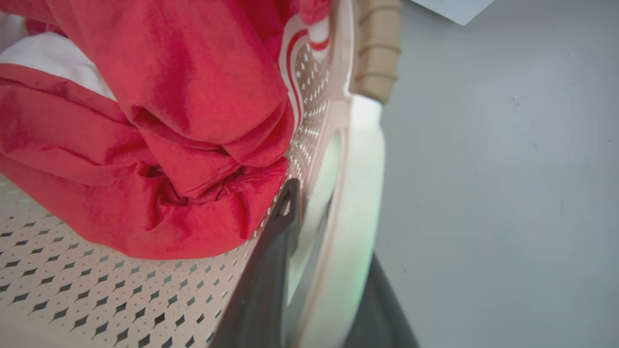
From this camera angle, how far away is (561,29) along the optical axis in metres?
0.46

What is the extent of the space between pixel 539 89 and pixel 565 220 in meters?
0.26

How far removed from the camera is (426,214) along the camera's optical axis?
414 millimetres

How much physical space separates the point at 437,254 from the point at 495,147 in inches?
9.04

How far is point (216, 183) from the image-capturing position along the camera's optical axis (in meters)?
0.19

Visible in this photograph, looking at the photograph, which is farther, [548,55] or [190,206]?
[548,55]

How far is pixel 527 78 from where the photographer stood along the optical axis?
451 millimetres

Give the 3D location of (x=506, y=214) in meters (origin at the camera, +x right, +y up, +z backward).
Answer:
(0.363, -0.080, -0.428)

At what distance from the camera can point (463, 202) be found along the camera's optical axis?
0.42 meters

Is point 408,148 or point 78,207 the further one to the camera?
point 408,148

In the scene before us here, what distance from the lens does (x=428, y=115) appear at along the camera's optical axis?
0.44 metres

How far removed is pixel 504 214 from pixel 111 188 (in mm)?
571

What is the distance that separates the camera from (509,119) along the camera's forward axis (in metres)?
0.44

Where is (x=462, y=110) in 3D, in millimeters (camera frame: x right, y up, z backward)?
(286, 113, -440)

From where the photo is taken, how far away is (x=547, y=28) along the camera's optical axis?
459 mm

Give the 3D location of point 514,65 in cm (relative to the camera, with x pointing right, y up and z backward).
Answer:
(40.3, 20.6, -45.1)

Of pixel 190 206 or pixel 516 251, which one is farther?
pixel 516 251

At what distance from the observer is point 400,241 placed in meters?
0.40

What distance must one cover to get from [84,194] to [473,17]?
0.64 meters

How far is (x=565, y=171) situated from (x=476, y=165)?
0.619 feet

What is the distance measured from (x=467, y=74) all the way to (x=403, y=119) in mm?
160
